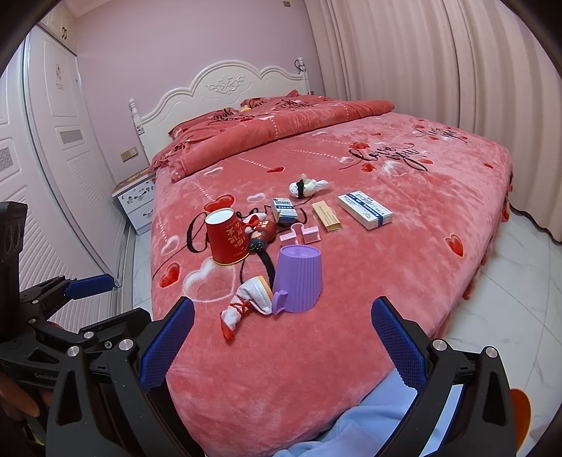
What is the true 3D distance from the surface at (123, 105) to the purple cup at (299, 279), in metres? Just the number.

2.148

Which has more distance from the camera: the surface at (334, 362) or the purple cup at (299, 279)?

purple cup at (299, 279)

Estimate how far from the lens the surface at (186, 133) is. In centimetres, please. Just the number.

121.0

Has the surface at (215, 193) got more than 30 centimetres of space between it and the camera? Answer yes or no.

yes

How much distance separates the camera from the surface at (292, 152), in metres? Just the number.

0.820

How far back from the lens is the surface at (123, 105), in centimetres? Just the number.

128.4

